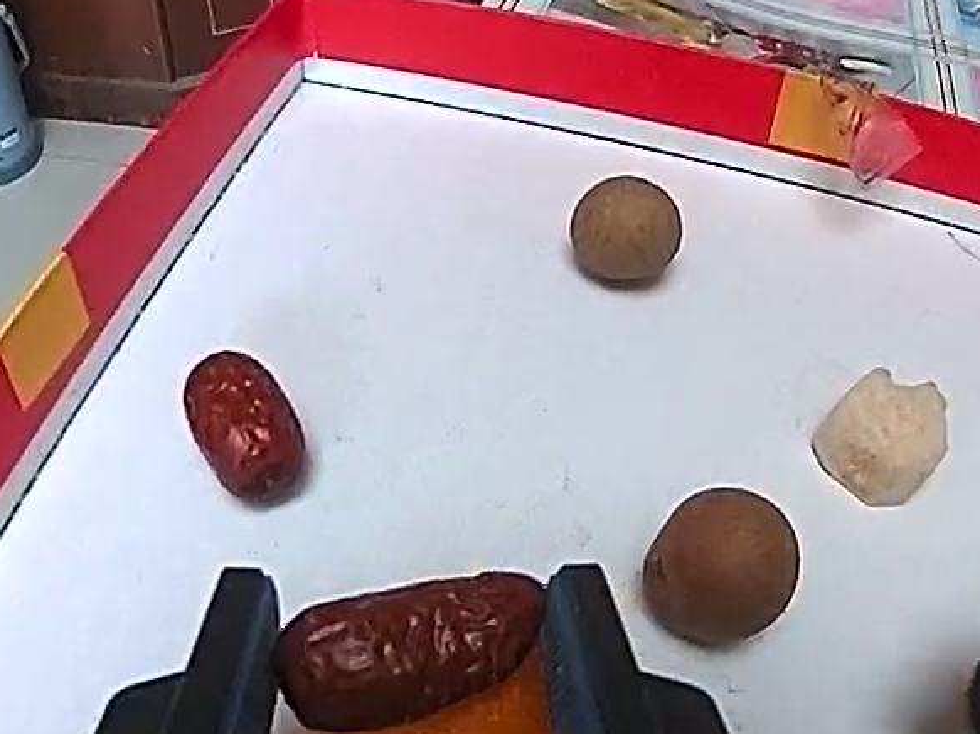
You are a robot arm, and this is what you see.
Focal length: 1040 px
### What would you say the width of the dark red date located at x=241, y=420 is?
Best guess: 1.7 centimeters.

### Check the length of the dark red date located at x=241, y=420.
I make the dark red date located at x=241, y=420 about 2.7 centimeters.

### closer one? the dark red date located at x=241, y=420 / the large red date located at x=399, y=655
The large red date sits closer.

